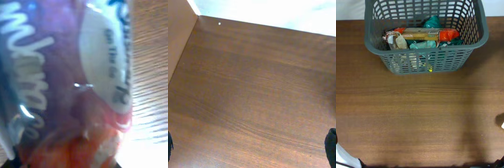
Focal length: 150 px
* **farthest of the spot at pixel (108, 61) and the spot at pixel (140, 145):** the spot at pixel (140, 145)
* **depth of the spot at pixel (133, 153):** 14.2cm
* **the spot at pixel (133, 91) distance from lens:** 12.3cm
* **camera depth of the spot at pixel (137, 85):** 12.2cm
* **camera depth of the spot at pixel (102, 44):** 10.9cm
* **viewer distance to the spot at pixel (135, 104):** 12.7cm
